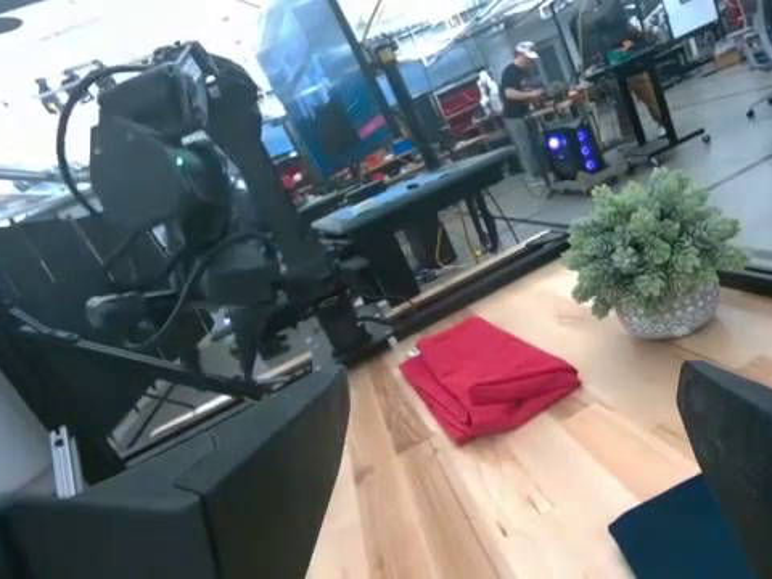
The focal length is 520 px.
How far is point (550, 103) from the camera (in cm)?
437.6
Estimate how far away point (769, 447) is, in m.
0.079
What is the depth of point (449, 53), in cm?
428.8
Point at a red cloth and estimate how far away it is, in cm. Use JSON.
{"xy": [500, 380], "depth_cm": 47.0}
